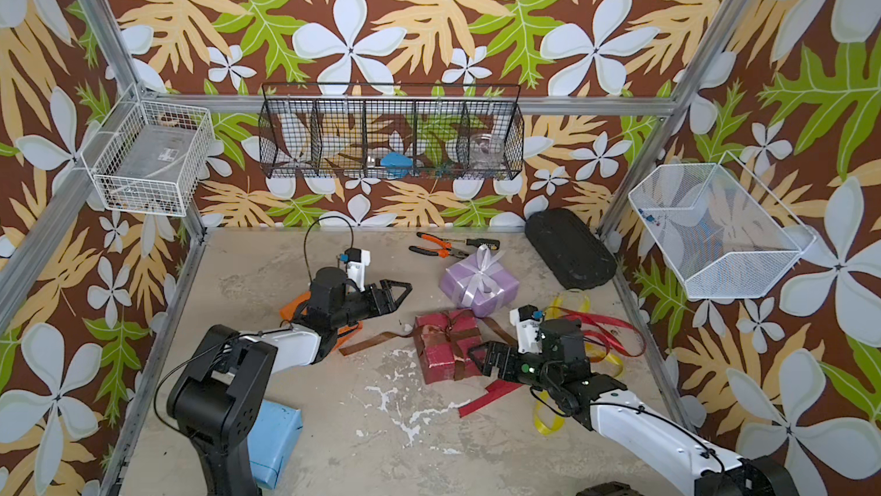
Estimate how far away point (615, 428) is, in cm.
57.8
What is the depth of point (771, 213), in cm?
72.7
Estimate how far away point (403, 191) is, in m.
1.17
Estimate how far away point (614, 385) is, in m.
0.63
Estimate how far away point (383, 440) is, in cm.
86.3
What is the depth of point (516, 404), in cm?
91.7
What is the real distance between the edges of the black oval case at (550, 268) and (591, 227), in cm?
17.5
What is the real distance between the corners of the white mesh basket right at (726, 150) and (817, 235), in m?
0.25
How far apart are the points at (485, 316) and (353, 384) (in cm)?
35.7
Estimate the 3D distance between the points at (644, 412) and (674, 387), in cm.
54.3
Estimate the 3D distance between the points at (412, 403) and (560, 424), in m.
0.31
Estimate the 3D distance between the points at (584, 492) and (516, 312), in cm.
31.7
